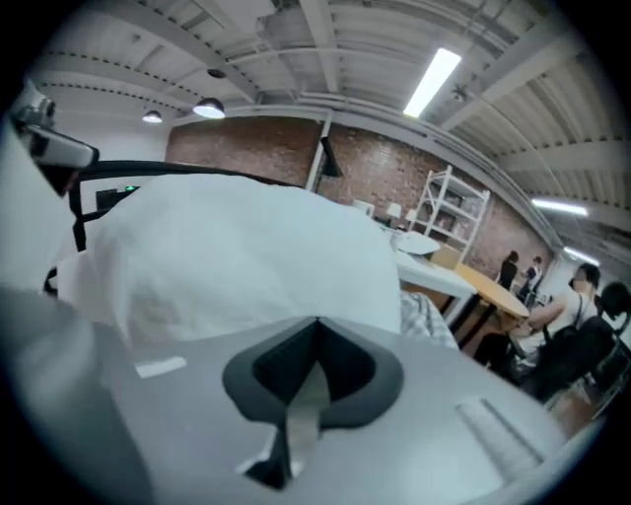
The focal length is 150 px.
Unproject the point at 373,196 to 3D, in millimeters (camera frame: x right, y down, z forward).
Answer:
(1047, -932, 2656)

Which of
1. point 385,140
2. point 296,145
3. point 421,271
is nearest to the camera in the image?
point 421,271

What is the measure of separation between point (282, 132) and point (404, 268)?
3.421 meters

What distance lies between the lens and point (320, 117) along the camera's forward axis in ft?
7.815

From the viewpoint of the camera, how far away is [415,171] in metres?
2.330

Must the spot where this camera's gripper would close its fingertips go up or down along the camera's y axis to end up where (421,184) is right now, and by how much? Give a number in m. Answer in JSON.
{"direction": "up", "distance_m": 1.206}

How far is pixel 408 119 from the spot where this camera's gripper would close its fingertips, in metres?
3.052

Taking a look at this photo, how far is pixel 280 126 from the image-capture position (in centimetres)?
263.0

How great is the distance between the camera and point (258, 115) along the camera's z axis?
263.0 centimetres

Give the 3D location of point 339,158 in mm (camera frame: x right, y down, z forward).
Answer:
(414, -1675, 2594)

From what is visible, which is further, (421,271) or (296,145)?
(296,145)

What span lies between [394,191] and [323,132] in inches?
68.09

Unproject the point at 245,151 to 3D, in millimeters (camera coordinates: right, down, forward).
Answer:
(-1683, -2208, 2938)

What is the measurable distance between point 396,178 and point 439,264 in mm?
2244

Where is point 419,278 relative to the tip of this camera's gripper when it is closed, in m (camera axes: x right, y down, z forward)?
(0.507, 0.109, 0.535)

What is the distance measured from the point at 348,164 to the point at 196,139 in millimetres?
4505

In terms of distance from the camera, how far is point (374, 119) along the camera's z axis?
2206 mm

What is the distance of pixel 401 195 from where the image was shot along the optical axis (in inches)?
99.29

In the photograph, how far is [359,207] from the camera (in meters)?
1.240

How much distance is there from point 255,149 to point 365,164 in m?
2.407

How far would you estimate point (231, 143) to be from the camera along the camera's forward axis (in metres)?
2.951

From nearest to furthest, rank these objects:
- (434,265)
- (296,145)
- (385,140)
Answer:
(434,265), (385,140), (296,145)

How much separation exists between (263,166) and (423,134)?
332.4 centimetres

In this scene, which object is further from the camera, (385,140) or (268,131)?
(268,131)

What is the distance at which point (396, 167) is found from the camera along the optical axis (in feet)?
7.876

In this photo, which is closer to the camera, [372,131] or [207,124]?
[372,131]

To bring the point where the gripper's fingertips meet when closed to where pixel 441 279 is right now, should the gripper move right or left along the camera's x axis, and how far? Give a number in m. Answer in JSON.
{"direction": "right", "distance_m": 0.634}
